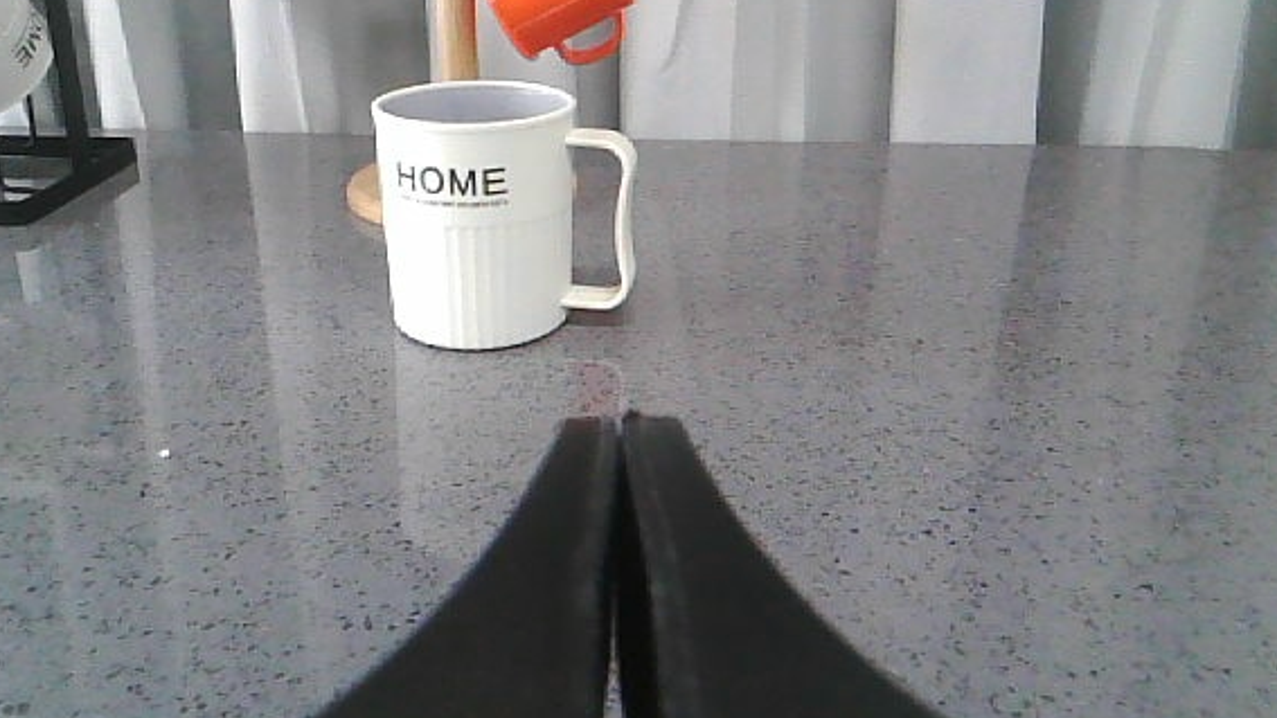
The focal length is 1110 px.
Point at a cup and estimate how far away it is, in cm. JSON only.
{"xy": [474, 165], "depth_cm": 42.0}
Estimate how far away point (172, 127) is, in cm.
81.0
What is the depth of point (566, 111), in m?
0.438
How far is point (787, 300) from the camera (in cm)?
50.1
